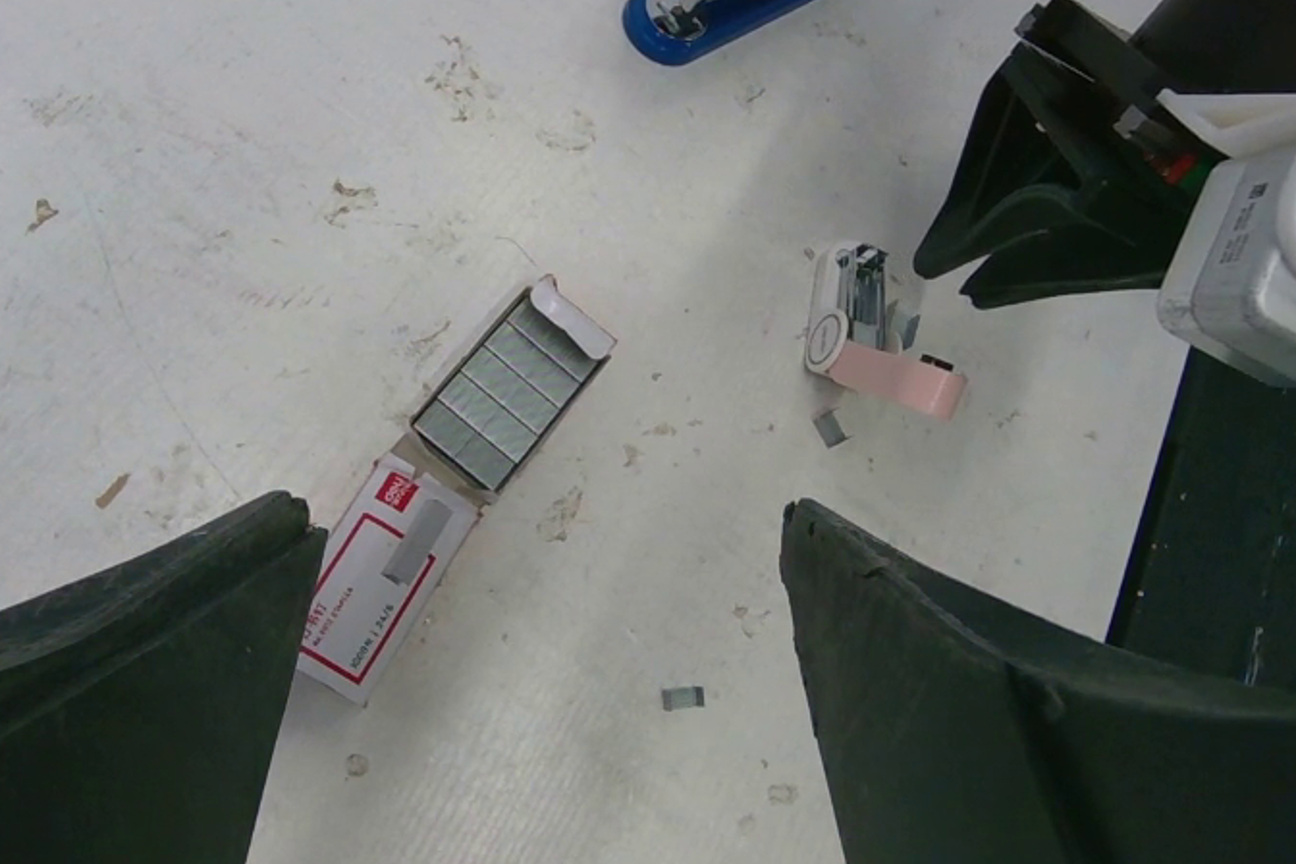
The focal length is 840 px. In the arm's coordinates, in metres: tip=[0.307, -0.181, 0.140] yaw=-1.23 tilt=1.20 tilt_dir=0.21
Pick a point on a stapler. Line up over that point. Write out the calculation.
Stapler: at (863, 324)
Where the gripper would land: (441, 575)
Gap right in the image ≈ 0.158 m
Gap up in the image ≈ 0.102 m
Image right, in the arm's axes = (cos(yaw), sin(yaw)) = (cos(-1.23), sin(-1.23)) = (0.334, -0.942)
Image up, in the arm's axes = (-sin(yaw), cos(yaw)) = (0.942, 0.334)
Move = gap right × image right + gap up × image up = 0.158 × (0.334, -0.942) + 0.102 × (0.942, 0.334) = (0.149, -0.115) m
Target = tip + move = (0.307, -0.181) + (0.149, -0.115) = (0.456, -0.296) m
Length of the move = √(0.149² + (-0.115)²) = 0.188 m
Lined up already (within 0.02 m)? 0.188 ≥ 0.02, so no
